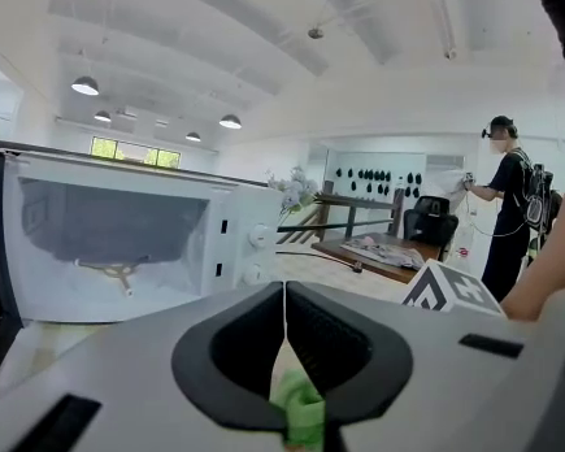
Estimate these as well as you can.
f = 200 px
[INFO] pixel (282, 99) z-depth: 4.08 m.
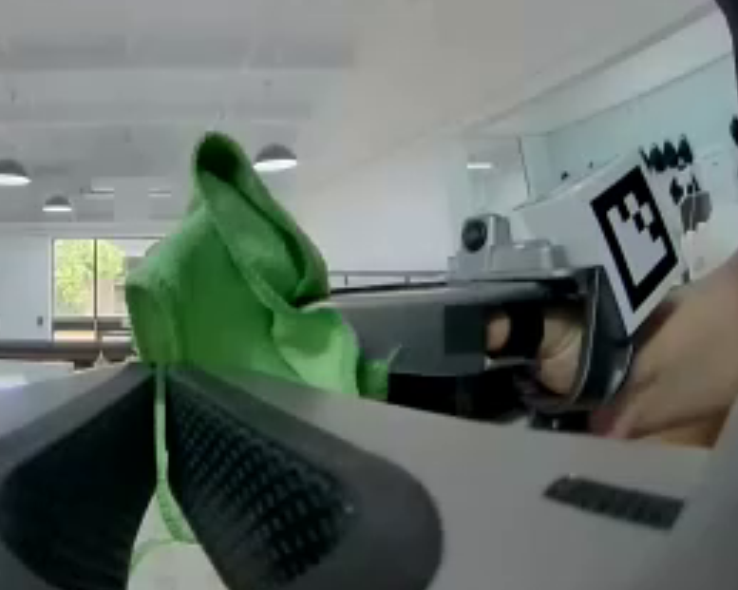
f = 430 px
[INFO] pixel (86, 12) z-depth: 2.62 m.
